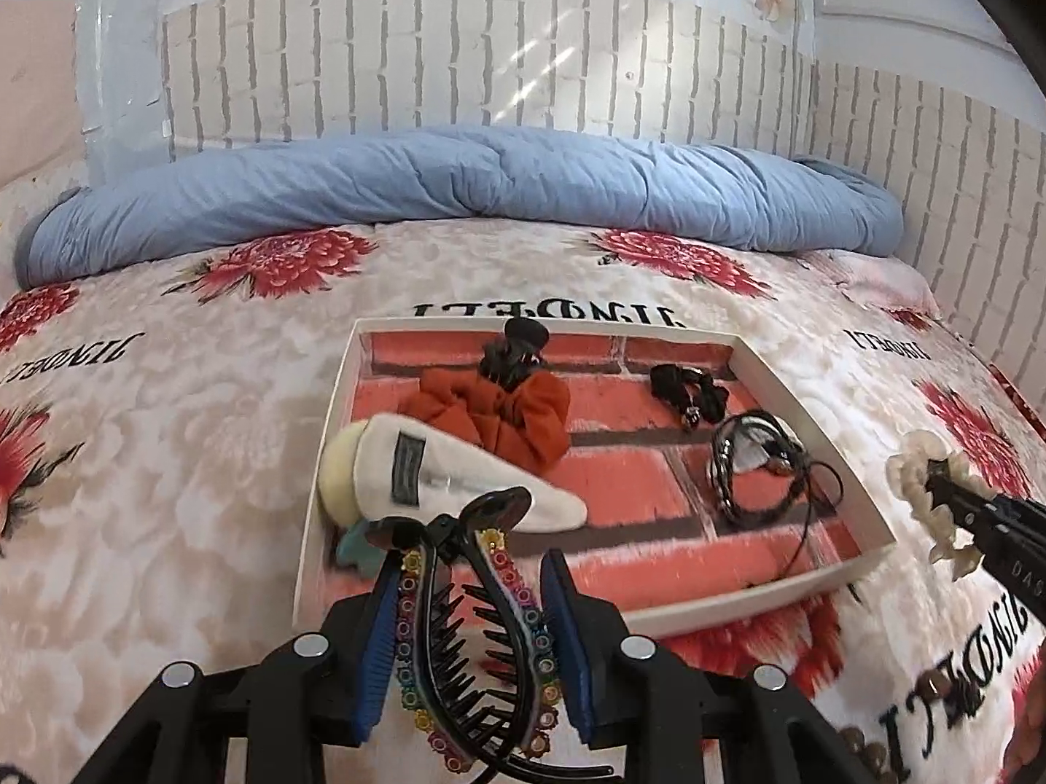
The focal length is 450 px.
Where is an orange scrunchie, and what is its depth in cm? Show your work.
Position in the image: (519, 426)
Edge pixels: (425, 370), (568, 435)
Span in pixels = sqrt((568 - 425)^2 + (435 - 370)^2) = 157 px
Real span ≈ 9.3 cm
Depth = focal length * real span / span in pixels = 450 * 9.3 / 157 = 26.7 cm
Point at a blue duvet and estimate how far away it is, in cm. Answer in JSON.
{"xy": [746, 200], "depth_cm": 64.6}
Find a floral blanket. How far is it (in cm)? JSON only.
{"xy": [102, 476], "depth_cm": 23.7}
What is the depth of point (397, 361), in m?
0.332
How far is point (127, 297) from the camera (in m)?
0.486
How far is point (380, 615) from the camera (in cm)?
8.8
